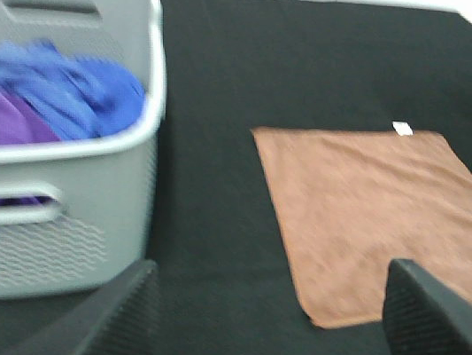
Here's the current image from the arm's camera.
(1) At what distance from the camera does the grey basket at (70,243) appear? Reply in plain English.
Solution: Its depth is about 35.7 centimeters.
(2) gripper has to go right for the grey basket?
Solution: No.
